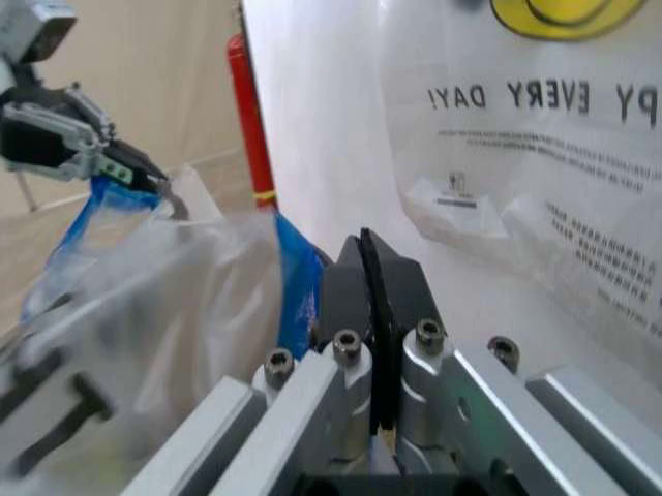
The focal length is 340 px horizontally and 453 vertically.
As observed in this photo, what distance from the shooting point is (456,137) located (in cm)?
31.0

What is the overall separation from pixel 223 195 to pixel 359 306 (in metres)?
1.483

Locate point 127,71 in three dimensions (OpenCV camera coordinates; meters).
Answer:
(-1.139, -0.758, 1.891)

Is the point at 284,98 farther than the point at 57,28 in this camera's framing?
Yes

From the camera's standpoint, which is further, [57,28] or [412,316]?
[57,28]

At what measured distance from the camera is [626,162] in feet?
0.662

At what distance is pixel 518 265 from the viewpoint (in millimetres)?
294

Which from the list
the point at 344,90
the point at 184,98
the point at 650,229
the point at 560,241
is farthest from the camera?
the point at 184,98

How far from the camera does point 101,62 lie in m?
1.827

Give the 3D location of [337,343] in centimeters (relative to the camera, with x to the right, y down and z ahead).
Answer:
(0.2, 1.8, 8.6)

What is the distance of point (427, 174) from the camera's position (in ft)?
1.133

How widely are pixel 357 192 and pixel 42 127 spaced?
0.387 meters

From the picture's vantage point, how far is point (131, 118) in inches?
77.64

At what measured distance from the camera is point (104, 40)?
70.84 inches

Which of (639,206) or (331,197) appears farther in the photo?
(331,197)

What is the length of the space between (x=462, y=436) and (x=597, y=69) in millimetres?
218

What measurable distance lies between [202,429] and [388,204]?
0.418 metres

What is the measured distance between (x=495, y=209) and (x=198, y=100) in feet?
7.020

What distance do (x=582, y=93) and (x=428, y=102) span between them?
131 millimetres

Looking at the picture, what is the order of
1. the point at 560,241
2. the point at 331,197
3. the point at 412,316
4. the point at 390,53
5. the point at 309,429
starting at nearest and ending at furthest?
the point at 309,429
the point at 412,316
the point at 560,241
the point at 390,53
the point at 331,197

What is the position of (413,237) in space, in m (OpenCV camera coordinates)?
(0.110, -0.012, 0.433)

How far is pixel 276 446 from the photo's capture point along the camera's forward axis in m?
0.060

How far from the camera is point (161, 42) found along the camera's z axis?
1911mm
